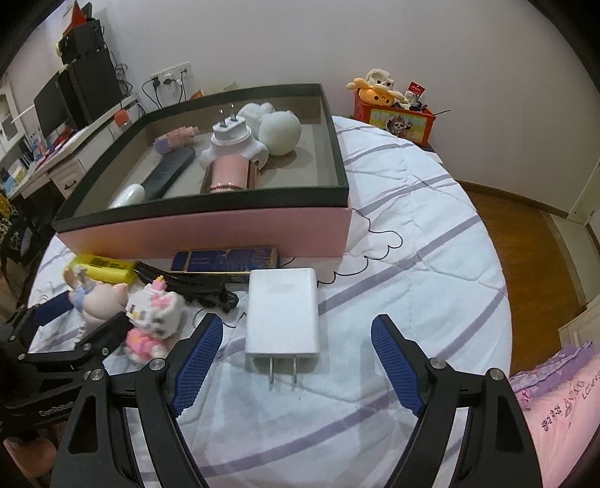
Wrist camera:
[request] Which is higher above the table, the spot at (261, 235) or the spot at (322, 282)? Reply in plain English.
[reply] It's the spot at (261, 235).
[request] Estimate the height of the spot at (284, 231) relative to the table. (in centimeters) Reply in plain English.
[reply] Its height is 2.5 cm.
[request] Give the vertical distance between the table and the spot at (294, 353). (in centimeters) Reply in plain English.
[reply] It's 1.7 cm up.
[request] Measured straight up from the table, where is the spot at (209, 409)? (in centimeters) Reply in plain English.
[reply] It's 0.0 cm up.
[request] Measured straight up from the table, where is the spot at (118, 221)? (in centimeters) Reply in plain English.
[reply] Its height is 4.6 cm.
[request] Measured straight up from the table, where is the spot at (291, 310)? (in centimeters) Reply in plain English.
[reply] Its height is 1.8 cm.
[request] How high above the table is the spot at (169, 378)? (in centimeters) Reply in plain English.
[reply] Its height is 5.8 cm.
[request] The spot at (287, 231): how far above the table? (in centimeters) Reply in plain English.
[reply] It's 2.5 cm up.
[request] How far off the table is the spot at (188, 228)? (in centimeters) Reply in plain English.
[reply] Its height is 3.2 cm.
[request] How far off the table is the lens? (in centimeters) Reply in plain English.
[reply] It's 13.4 cm up.
